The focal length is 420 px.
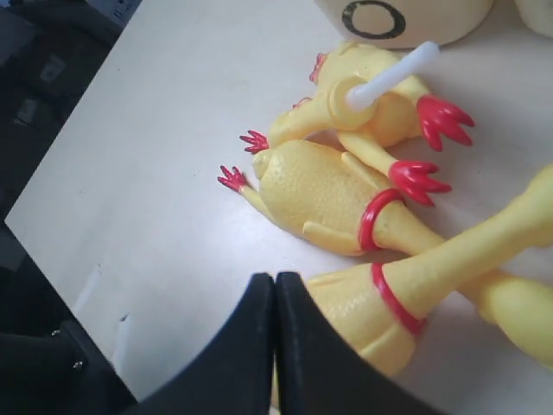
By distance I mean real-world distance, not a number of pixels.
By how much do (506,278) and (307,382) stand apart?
9.17 inches

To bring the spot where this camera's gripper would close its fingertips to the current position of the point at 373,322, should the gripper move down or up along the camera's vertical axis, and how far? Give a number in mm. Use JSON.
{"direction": "down", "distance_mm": 50}

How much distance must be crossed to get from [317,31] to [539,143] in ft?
0.967

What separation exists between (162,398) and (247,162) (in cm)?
44.0

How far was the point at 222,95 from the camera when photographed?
58.2 centimetres

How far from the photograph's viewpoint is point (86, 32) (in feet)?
5.692

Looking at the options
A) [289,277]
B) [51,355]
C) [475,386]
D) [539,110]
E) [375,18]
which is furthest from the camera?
[51,355]

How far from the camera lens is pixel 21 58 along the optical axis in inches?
63.21

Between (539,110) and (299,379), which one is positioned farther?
(539,110)

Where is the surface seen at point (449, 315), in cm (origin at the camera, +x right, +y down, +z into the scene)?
(12.5, 8.9, 30.6)

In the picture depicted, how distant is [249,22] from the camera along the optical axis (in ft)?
2.029

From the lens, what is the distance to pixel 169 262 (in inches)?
19.91

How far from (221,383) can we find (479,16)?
0.409m

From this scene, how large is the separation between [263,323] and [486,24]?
15.66 inches

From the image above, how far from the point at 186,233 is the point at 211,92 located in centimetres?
20.9

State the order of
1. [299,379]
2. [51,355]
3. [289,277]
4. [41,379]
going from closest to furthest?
[299,379] → [289,277] → [41,379] → [51,355]

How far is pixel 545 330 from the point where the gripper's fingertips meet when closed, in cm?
18.9

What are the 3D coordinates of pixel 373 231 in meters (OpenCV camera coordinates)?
(0.073, 0.030, 0.316)

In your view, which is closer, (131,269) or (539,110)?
(539,110)

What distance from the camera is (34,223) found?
2.476 ft

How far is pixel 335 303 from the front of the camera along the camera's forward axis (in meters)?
0.281

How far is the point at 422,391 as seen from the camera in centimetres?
29.7

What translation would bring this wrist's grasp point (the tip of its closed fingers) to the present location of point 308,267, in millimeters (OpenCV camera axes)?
(32, 39, 271)

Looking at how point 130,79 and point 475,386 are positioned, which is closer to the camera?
point 475,386

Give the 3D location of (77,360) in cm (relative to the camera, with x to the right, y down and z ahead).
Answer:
(-23.0, 19.8, 50.0)

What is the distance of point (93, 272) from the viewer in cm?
58.8

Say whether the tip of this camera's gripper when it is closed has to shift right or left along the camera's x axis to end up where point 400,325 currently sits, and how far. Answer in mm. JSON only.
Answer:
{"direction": "right", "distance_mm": 77}
